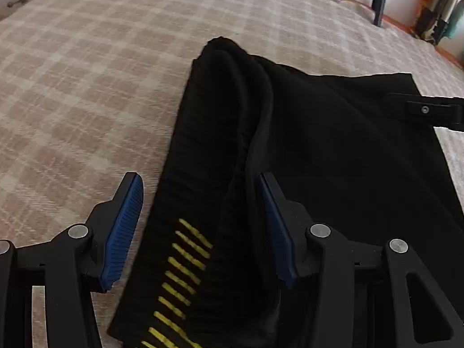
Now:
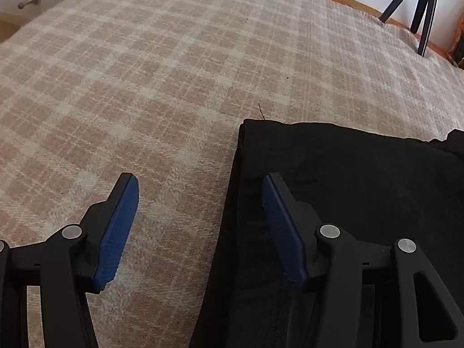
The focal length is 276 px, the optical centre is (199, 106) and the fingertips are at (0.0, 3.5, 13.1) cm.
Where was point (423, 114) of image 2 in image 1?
[371, 67]
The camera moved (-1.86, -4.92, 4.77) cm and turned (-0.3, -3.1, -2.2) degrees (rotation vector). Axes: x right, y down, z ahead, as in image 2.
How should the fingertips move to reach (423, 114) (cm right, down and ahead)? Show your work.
In image 1: (371, 67)
Lens distortion: too large to triangulate
Estimated depth ≈ 22.8 cm
Right of the camera ≈ 24.6 cm
Down from the camera ≈ 0.9 cm
Offset = (right, down, depth) - fingertips = (24.6, 0.9, 22.8) - (0.0, 3.5, 13.1) = (24.6, -2.6, 9.7) cm
Between the fingers? no
